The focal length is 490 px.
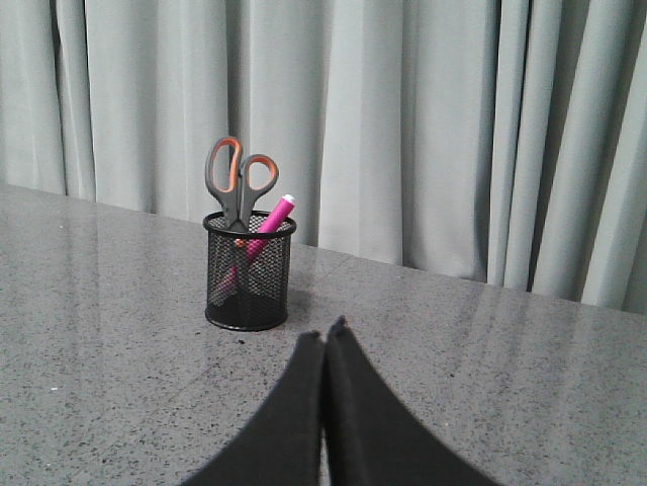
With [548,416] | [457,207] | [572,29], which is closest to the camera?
[548,416]

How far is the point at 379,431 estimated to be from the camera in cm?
7.2

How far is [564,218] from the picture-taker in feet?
2.078

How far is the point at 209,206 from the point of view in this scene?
0.795 meters

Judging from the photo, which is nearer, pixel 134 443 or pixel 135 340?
pixel 134 443

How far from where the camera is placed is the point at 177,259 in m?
0.638

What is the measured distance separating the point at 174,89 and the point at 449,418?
26.18 inches

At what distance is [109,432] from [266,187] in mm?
280

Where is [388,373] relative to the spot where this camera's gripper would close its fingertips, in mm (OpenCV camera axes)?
(51, 87, 303)

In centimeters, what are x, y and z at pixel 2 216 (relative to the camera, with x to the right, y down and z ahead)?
(-49.0, -2.5, 75.4)

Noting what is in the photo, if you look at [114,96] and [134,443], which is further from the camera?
[114,96]

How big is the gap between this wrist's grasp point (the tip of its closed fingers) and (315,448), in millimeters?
48

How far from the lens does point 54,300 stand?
19.58 inches

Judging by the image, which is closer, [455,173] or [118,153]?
[455,173]

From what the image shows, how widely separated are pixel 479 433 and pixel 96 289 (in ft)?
1.325

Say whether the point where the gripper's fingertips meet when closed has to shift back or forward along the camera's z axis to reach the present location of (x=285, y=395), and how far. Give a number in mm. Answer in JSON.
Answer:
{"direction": "back", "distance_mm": 33}

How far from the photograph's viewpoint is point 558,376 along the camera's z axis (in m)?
0.439

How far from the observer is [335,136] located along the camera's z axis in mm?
697

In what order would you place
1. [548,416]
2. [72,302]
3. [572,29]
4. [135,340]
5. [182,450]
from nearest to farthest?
[182,450], [548,416], [135,340], [72,302], [572,29]

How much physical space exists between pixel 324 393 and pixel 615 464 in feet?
1.097

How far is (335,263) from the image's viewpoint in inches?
26.75

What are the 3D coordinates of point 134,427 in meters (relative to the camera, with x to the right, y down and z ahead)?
(-0.126, 0.128, 0.327)

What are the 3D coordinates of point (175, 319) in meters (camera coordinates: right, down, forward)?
(-0.147, 0.084, 0.479)

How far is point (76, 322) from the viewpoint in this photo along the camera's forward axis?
18.00 inches

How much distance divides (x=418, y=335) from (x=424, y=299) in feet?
0.317

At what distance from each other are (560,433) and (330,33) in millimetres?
547

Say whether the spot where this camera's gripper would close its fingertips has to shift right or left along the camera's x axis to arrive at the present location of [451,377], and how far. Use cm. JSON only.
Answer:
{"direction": "right", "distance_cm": 10.4}
